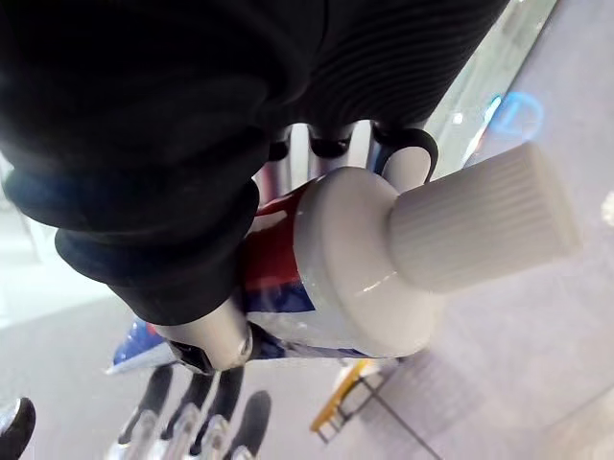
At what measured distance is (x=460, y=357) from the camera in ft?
1.62

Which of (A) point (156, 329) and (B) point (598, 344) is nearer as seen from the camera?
(A) point (156, 329)

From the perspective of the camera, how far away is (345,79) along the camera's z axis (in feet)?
0.22

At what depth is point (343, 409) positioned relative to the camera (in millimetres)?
640

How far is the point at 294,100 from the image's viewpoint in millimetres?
65

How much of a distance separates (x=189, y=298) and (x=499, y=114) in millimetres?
460

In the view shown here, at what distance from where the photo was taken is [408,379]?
23.08 inches

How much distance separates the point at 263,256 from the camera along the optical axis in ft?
0.28

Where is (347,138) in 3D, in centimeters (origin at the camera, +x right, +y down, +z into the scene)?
(1.7, -3.9, 10.9)

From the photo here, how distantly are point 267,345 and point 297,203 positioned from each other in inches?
1.94

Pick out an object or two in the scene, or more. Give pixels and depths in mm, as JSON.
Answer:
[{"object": "white cap", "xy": [480, 221], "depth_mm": 58}]

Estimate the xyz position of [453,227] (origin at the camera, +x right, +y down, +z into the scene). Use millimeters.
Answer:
(32, -3, 61)

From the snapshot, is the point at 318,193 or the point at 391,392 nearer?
the point at 318,193

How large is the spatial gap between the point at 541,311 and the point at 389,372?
1.062 feet

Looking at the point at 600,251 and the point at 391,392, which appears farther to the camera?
the point at 391,392

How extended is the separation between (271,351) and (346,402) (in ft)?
2.05

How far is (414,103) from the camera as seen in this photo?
0.08 m

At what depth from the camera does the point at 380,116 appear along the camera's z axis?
3.28 inches
